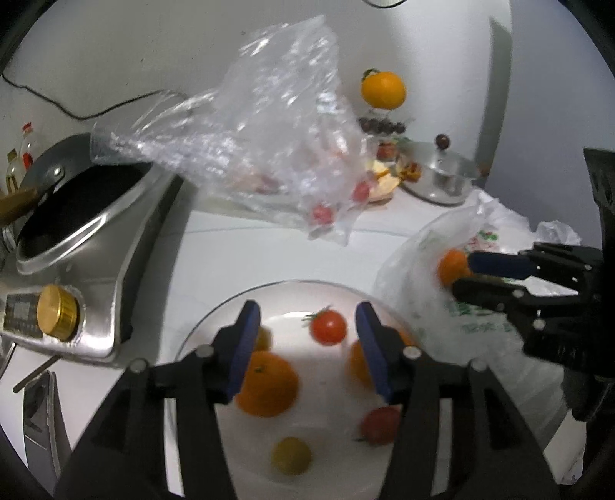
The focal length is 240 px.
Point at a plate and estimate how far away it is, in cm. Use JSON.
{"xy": [331, 412], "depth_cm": 13.1}
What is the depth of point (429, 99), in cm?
51.7
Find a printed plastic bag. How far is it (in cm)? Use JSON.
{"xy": [274, 143], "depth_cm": 23.6}
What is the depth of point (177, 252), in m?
0.260
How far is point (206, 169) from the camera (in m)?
0.266
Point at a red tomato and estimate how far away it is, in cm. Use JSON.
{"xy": [327, 325], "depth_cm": 16.2}
